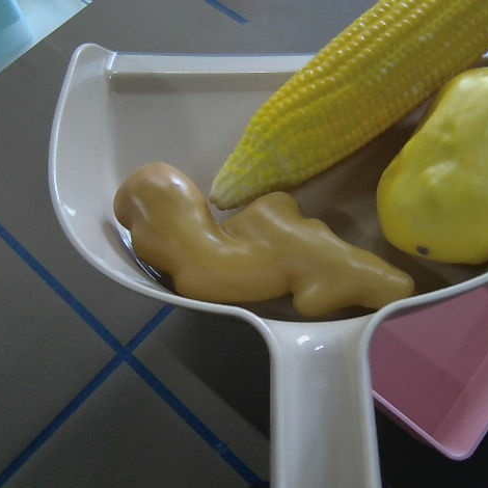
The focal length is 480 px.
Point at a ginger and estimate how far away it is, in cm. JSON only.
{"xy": [268, 253], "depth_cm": 18.7}
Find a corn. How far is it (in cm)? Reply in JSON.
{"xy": [402, 49], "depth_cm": 20.5}
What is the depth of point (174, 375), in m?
0.48
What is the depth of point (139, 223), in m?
0.20
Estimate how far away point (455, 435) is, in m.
0.43
